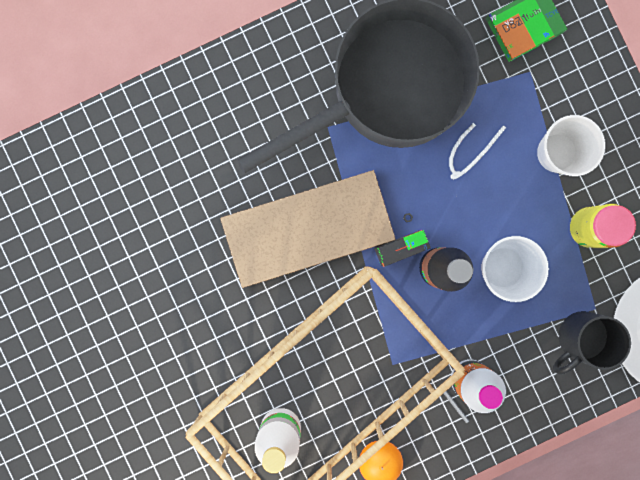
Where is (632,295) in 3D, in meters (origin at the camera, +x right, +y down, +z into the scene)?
(0.461, 0.082, 1.492)

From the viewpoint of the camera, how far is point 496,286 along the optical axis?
4.912 feet

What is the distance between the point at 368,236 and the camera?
1475 millimetres

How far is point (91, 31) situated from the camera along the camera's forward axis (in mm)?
2205

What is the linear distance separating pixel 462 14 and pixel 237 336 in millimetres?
586

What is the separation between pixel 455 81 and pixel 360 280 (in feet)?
1.180

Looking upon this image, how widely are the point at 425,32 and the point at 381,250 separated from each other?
342 mm

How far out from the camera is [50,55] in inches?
86.79

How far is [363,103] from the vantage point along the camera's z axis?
1507 millimetres

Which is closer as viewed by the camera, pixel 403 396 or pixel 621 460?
pixel 403 396

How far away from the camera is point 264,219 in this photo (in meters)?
1.476

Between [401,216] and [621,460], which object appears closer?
[401,216]

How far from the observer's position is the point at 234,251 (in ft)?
4.840

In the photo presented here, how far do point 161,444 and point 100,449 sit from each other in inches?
3.59

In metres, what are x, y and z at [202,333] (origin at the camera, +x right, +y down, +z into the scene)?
(-0.175, 0.139, 1.509)

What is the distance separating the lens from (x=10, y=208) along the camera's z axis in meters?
1.511

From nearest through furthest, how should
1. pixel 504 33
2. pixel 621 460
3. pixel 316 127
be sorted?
1. pixel 316 127
2. pixel 504 33
3. pixel 621 460
